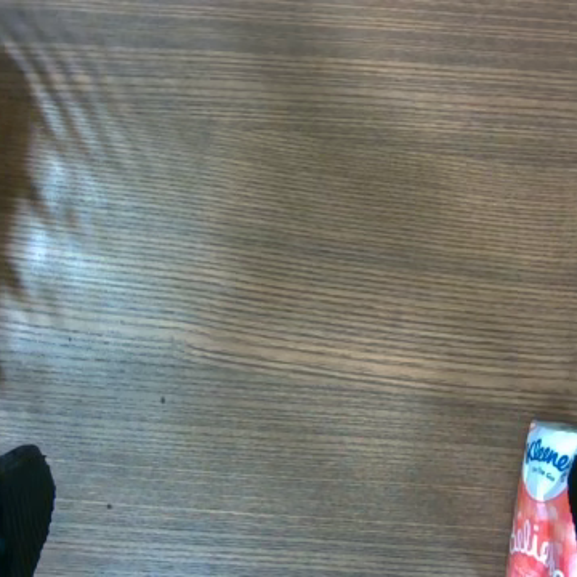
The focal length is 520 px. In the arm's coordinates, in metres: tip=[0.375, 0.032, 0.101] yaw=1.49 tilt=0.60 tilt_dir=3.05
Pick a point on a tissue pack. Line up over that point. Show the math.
Tissue pack: pixel (550, 500)
Where the gripper would land: (309, 416)
Error right in the picture ≈ 0.082 m
Error up in the picture ≈ -0.024 m
Picture right, in the arm's axes = (cos(yaw), sin(yaw)) = (cos(1.49), sin(1.49)) = (0.081, 0.997)
Picture up, in the arm's axes = (-sin(yaw), cos(yaw)) = (-0.997, 0.081)
Move = error right · picture right + error up · picture up = 0.082 · (0.081, 0.997) + (-0.024) · (-0.997, 0.081) = (0.031, 0.080) m
Target = tip + move = (0.375, 0.032) + (0.031, 0.080) = (0.406, 0.112) m
Distance to move = √(0.031² + 0.080²) = 0.086 m
Lined up already (within 0.02 m)? 0.086 ≥ 0.02, so no
